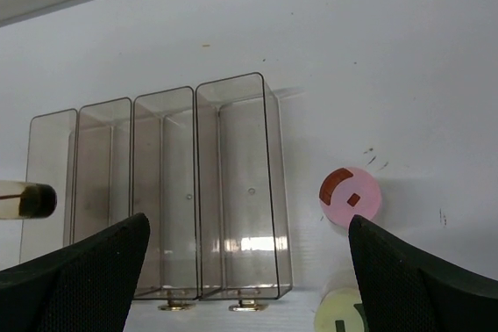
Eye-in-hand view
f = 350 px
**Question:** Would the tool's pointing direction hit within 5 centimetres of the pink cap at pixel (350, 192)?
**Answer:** nope

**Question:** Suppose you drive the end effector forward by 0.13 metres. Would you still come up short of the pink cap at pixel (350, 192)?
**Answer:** nope

